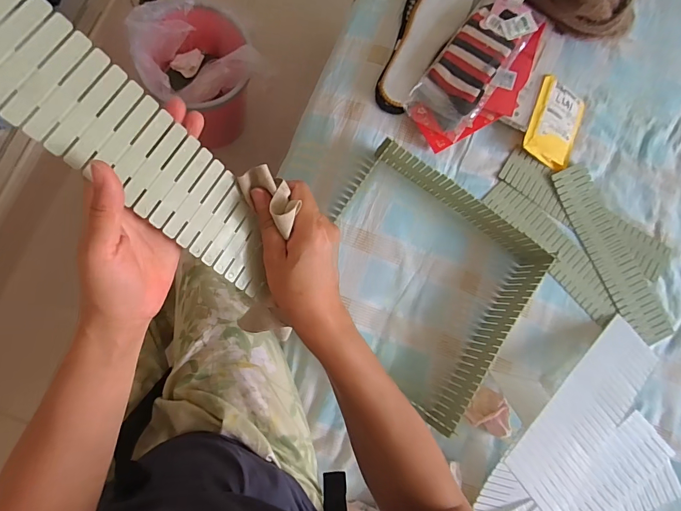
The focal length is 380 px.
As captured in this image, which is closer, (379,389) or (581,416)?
(379,389)

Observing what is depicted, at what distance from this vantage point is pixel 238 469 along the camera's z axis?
407 mm

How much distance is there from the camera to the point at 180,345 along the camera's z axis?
0.52m

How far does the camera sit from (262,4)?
1362mm

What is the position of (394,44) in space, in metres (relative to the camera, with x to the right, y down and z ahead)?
(0.087, -0.355, 0.657)

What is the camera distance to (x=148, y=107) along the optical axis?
246 millimetres

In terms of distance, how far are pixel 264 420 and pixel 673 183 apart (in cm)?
79.0

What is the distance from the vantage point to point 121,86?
23.5cm

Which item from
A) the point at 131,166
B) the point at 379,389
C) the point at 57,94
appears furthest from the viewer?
the point at 379,389

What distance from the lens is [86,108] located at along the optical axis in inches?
8.69

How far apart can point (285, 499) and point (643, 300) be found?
0.65m

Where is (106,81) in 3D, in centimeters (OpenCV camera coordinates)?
(-15.0, -11.2, 22.8)

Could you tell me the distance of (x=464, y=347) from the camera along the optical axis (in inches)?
24.83

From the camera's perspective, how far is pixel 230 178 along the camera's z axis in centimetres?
29.4

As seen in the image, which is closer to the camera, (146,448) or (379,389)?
(379,389)

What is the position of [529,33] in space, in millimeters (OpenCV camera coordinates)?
(290, -346, 635)

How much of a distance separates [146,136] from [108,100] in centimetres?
3.0

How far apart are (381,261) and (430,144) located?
208 mm

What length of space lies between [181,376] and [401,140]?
0.49m

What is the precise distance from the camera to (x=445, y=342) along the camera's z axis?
0.63m

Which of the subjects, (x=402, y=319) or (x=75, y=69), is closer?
(x=75, y=69)

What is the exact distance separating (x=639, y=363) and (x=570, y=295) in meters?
0.14

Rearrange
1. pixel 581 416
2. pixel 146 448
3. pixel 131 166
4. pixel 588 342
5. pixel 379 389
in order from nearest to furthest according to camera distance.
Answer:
1. pixel 131 166
2. pixel 379 389
3. pixel 146 448
4. pixel 581 416
5. pixel 588 342
